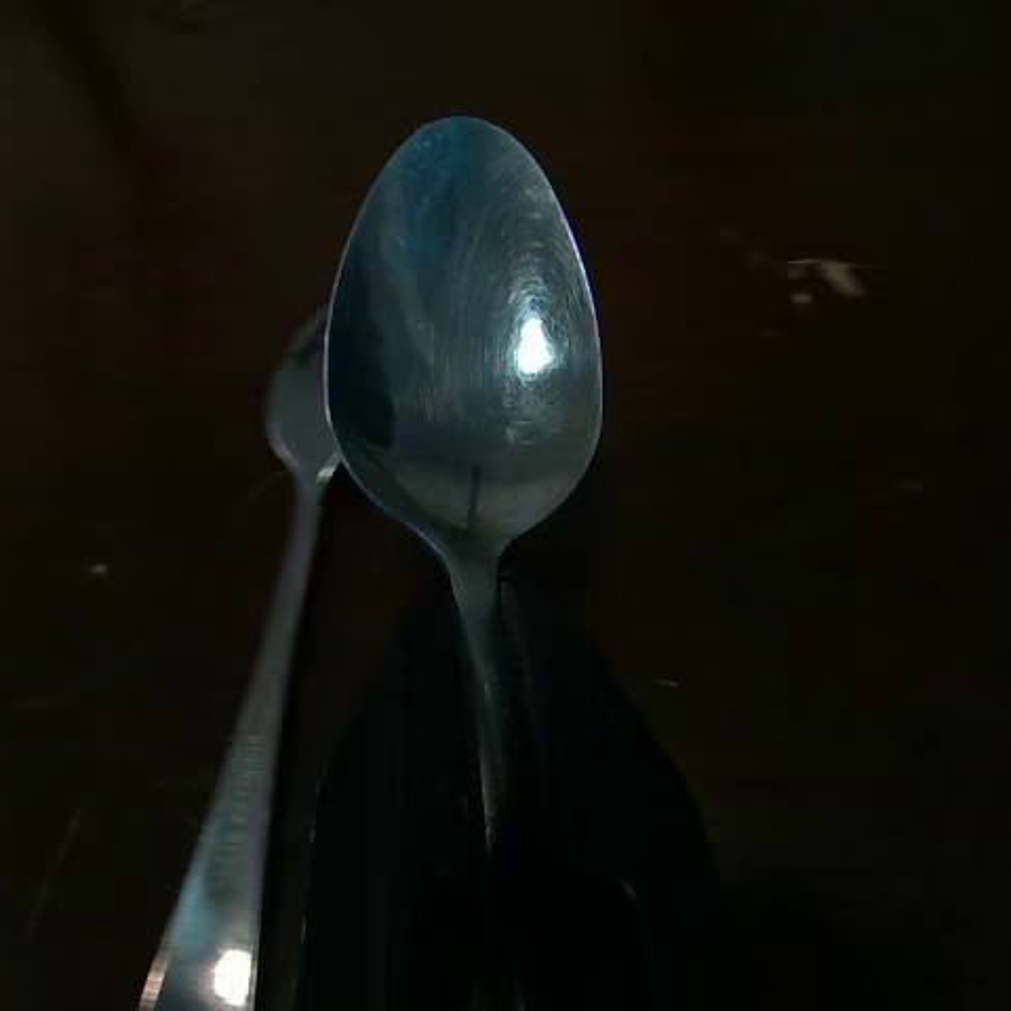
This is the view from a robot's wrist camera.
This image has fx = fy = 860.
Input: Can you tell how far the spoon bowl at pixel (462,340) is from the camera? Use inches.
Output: 4.7 in from the camera.
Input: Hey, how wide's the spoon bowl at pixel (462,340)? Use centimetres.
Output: I'd put it at 4.0 cm.
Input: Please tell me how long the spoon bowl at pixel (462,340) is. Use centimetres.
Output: around 6.3 cm
